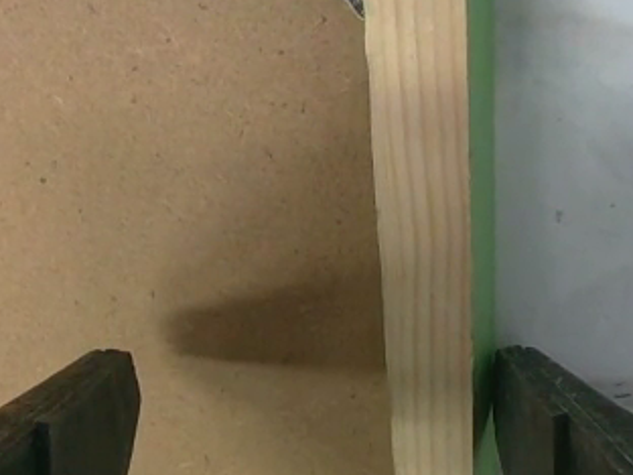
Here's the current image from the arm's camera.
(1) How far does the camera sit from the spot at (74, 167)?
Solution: 16.2 cm
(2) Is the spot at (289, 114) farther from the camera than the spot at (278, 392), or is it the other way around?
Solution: the spot at (278, 392)
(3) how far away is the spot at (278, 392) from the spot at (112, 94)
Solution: 6.8 cm
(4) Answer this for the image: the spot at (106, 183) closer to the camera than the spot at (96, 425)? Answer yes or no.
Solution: no
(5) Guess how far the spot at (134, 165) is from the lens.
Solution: 15.7 cm
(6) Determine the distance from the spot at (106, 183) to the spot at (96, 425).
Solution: 5.3 cm
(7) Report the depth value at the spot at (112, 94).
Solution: 15.3 cm
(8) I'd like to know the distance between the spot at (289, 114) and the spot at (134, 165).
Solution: 3.5 cm
